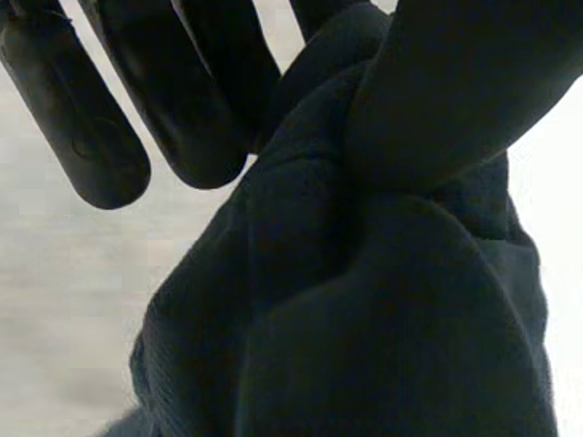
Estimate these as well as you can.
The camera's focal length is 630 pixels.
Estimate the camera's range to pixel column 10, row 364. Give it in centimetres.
51.9cm or so.
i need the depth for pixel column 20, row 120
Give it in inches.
It's about 21.9in away.
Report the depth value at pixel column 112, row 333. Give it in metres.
The depth is 0.565m.
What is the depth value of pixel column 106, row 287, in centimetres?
56.9cm, roughly.
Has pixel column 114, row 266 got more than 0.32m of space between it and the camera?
yes
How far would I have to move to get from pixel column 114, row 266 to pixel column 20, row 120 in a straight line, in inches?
Approximately 6.2in.
